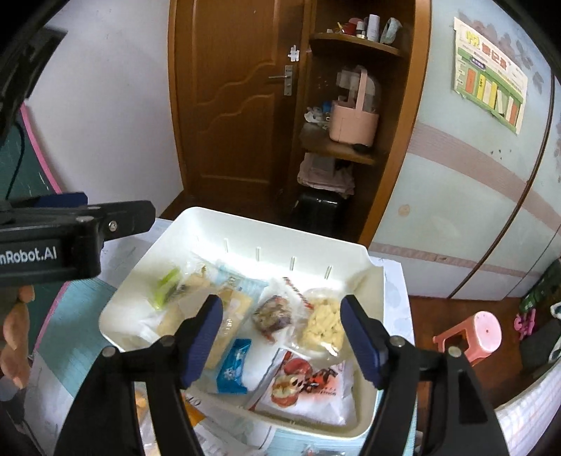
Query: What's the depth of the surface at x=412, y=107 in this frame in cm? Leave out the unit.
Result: 43.7
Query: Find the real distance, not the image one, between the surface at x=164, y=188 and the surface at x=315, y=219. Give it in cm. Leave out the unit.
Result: 105.1
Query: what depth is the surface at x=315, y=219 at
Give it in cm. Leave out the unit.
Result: 106.9
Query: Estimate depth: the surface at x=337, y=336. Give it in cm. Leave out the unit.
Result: 24.7
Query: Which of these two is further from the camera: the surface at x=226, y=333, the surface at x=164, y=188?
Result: surface at x=164, y=188
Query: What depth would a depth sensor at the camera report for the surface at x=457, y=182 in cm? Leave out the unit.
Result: 56.5
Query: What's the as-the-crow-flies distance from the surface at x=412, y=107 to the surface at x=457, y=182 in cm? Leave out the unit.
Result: 34.4
